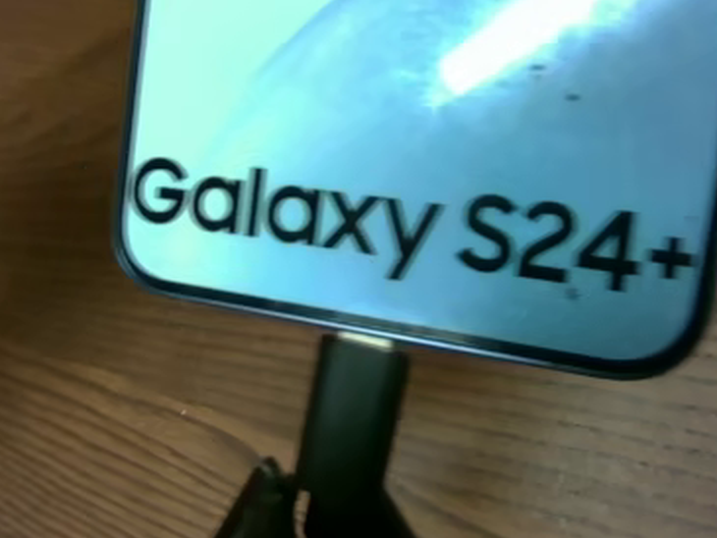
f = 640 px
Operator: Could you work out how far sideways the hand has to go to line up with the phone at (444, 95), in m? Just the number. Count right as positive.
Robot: 0.014
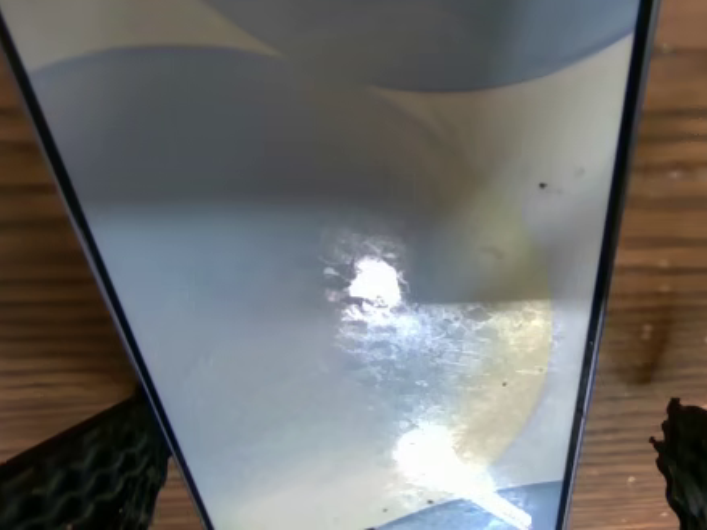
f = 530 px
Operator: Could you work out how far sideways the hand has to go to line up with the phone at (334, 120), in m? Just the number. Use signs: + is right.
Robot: -0.011
